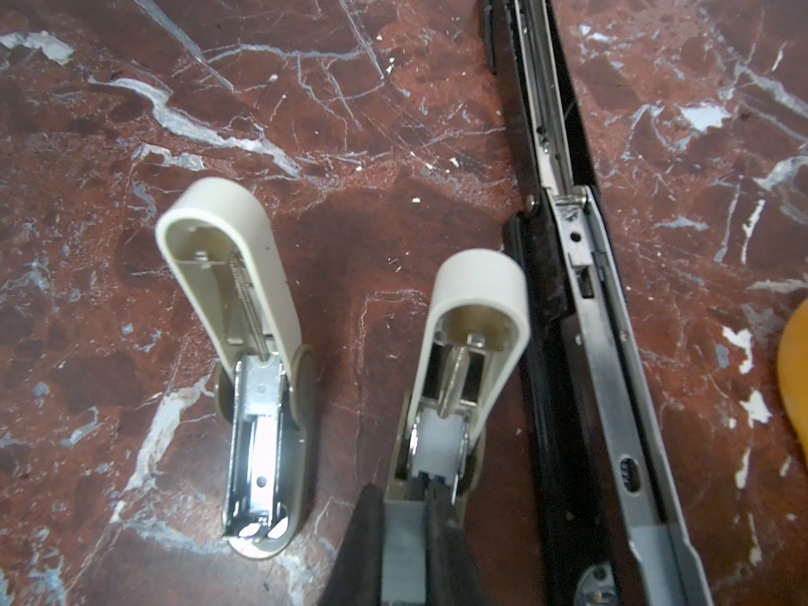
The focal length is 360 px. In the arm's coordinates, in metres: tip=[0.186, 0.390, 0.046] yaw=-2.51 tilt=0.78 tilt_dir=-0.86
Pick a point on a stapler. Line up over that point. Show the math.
Stapler: at (214, 233)
Going straight down, the gripper lands at: (395, 501)
Gap right in the picture ≈ -0.040 m
Gap up in the picture ≈ 0.058 m
Picture right, in the arm's axes = (cos(yaw), sin(yaw)) = (cos(-2.51), sin(-2.51)) = (-0.807, -0.590)
Picture up, in the arm's axes = (-sin(yaw), cos(yaw)) = (0.590, -0.807)
Move = gap right · picture right + gap up · picture up = -0.040 · (-0.807, -0.590) + 0.058 · (0.590, -0.807) = (0.067, -0.023) m
Goal = tip + move = (0.186, 0.390) + (0.067, -0.023) = (0.253, 0.367) m
Distance to move = √(0.067² + (-0.023)²) = 0.071 m
Already lined up (within 0.02 m)? 0.071 ≥ 0.02, so no
